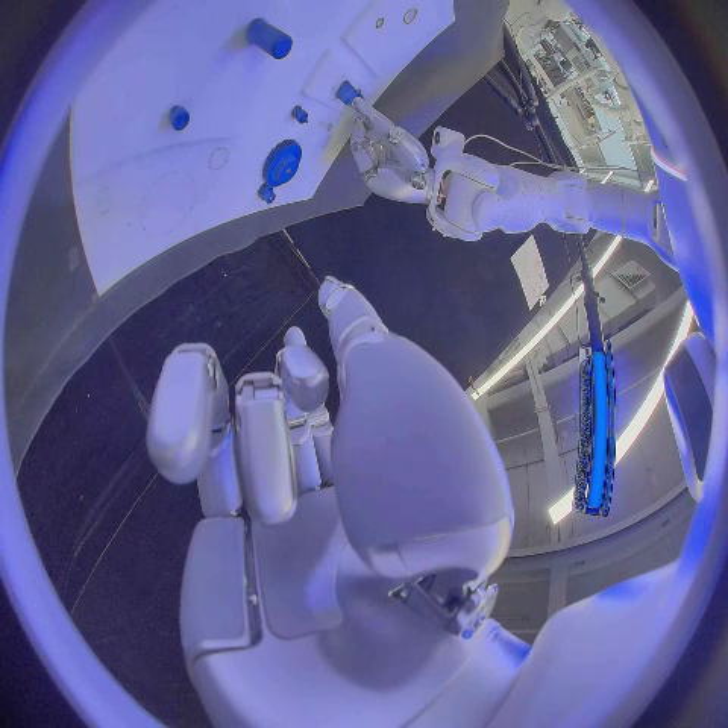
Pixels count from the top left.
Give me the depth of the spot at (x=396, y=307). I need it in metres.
1.038 m

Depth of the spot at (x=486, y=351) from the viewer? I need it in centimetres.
104.3 cm

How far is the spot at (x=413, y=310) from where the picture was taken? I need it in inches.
40.7 in

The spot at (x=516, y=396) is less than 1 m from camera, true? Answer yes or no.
no

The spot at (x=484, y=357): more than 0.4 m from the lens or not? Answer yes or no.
yes

